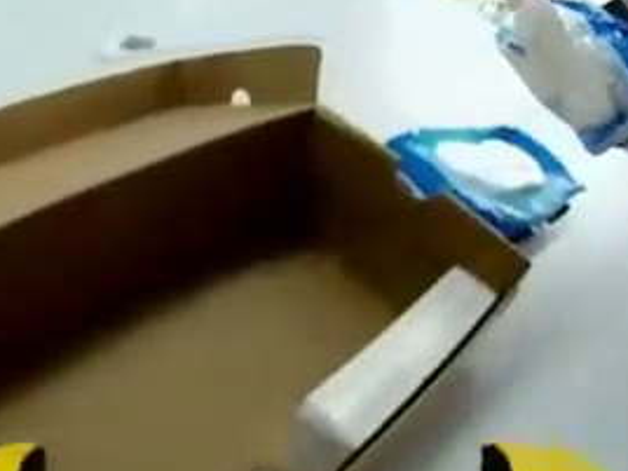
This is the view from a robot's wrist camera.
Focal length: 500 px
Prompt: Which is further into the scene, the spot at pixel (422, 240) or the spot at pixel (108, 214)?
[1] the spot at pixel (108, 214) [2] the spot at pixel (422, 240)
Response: 2

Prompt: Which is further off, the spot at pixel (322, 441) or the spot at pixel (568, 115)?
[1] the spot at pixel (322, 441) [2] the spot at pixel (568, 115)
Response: 2

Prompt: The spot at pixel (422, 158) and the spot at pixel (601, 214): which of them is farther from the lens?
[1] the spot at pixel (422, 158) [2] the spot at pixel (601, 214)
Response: 2

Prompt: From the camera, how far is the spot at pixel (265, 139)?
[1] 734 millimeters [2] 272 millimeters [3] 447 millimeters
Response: 2

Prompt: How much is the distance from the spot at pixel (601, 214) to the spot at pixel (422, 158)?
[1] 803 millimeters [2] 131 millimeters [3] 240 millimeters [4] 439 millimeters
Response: 3

